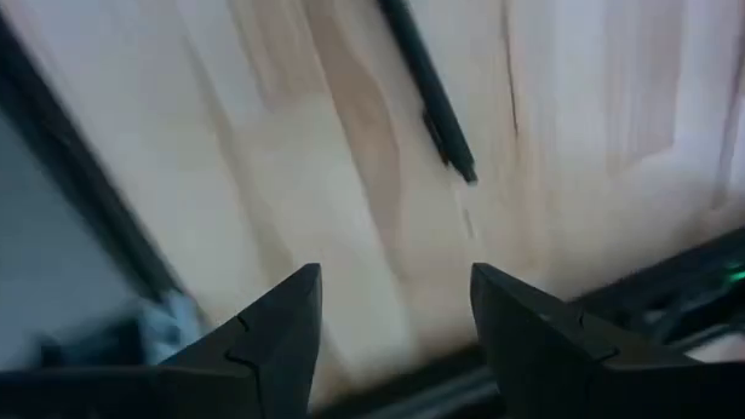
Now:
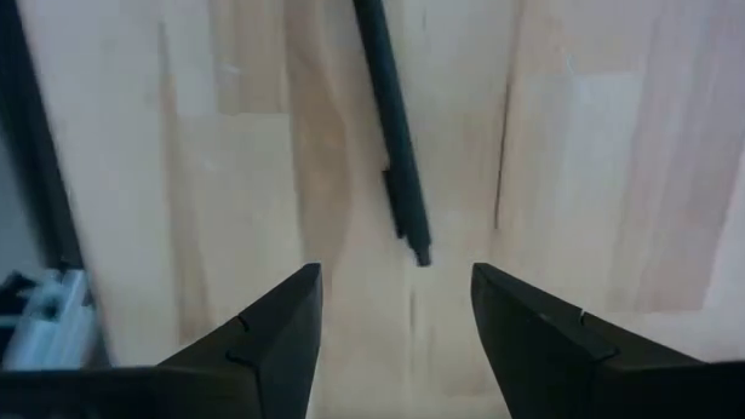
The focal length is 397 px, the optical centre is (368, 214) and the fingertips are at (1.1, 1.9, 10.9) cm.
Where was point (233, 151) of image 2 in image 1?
[288, 140]
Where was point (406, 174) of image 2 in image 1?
[442, 113]
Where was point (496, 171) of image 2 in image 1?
[508, 85]
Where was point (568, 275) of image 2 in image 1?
[576, 150]
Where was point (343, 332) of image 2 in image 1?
[414, 258]
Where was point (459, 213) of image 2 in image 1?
[488, 130]
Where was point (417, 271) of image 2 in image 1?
[465, 189]
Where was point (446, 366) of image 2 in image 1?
[505, 255]
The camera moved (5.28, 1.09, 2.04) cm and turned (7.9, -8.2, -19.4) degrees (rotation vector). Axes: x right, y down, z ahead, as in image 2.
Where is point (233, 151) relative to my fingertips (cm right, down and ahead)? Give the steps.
Same point in image 1: (288, 140)
Lens distortion: small
Without the rotation = (288, 140) rotated by (-7.9, 8.2, 19.4) degrees = (365, 183)
Shift in x = 365 − 233 = 132 px
Pixels from centre = 365 − 368 = -3 px
Depth = (focal length × move right − pixels from centre × move ahead) / shift = (397 × 5.28 − (-3) × 2.04) / 132 = (2096.16 − (-6.12)) / 132 = 2102.28 / 132 = 15.9 cm
Right of the camera = (x − centre x) × depth / focal length = (233 − 368) × 15.9 / 397 = -5.4 cm
Down from the camera = (y − centre y) × depth / focal length = (151 − 214) × 15.9 / 397 = -2.5 cm
Offset = (right, down, depth) − fingertips = (-5.4, -2.5, 15.9) − (1.1, 1.9, 10.9) = (-6.5, -4.4, 5.0) cm
Between the fingers? no
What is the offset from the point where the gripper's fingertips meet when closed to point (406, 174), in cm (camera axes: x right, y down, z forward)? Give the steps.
Same point in image 1: (442, 113)
Lens distortion: small
Without the rotation = (442, 113) rotated by (-7.9, 8.2, 19.4) degrees = (521, 206)
Shift in x = 521 − 406 = 115 px
Pixels from centre = 521 − 368 = 153 px
Depth = (focal length × move right − pixels from centre × move ahead) / shift = (397 × 5.28 − 153 × 2.04) / 115 = (2096.16 − 312.12) / 115 = 1784.04 / 115 = 15.5 cm
Right of the camera = (x − centre x) × depth / focal length = (406 − 368) × 15.5 / 397 = 1.5 cm
Down from the camera = (y − centre y) × depth / focal length = (174 − 214) × 15.5 / 397 = -1.6 cm
Offset = (right, down, depth) − fingertips = (1.5, -1.6, 15.5) − (1.1, 1.9, 10.9) = (0.4, -3.5, 4.6) cm
Between the fingers? no
